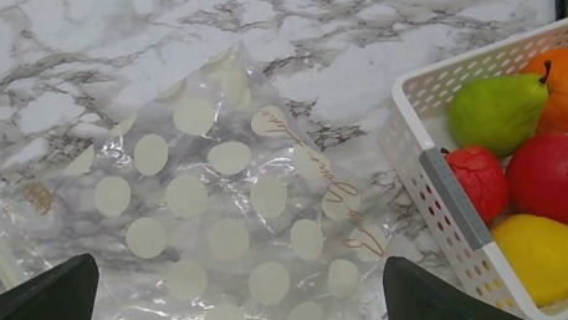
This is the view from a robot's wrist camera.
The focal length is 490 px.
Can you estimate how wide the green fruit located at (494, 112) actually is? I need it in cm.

7.8 cm.

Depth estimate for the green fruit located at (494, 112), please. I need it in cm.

39.7 cm.

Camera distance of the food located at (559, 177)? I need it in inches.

14.5 in.

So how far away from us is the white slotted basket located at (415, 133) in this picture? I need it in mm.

364 mm.

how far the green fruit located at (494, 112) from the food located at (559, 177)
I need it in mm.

72 mm.

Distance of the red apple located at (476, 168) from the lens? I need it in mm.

377 mm.

